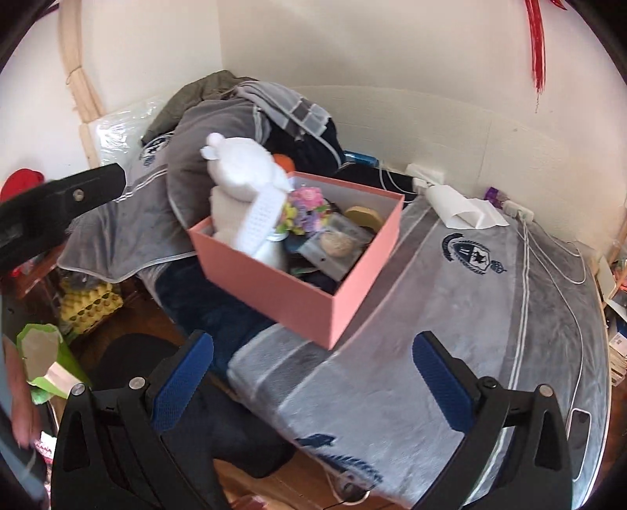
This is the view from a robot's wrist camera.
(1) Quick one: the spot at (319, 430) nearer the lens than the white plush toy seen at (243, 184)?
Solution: Yes.
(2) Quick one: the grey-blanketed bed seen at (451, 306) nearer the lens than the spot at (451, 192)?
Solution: Yes.
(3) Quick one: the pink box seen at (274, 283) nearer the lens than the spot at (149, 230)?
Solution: Yes.
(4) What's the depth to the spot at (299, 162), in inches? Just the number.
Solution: 23.1
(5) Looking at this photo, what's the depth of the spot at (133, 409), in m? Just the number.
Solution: 0.051
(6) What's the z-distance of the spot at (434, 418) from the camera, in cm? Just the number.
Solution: 26.5
